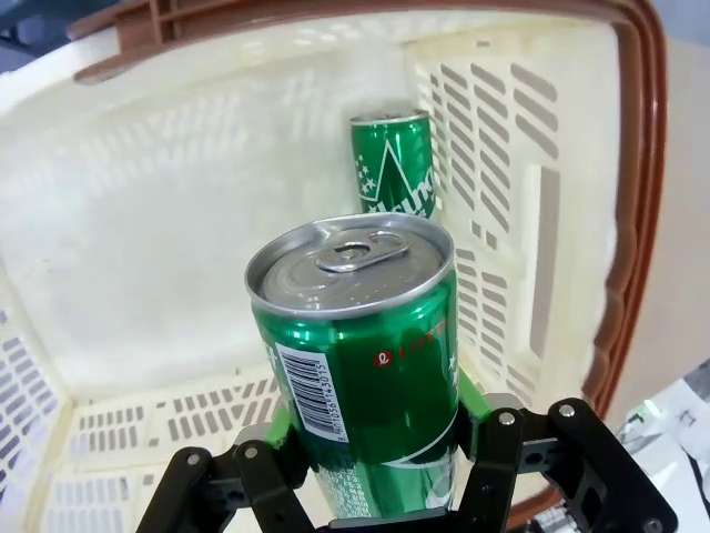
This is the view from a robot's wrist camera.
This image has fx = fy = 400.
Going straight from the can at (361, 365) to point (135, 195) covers 0.243 m.
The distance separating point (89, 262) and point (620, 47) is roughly 0.345 m.
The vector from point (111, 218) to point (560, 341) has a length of 0.298 m.
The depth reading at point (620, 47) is 0.085 m.
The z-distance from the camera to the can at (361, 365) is 0.094 m.
